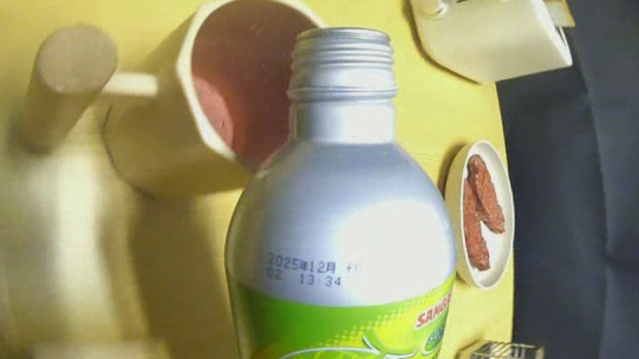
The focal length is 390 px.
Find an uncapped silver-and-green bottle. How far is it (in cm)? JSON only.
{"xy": [339, 273], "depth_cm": 8.0}
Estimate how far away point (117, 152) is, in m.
0.19
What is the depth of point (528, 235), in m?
0.68
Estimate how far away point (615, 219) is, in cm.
56.6
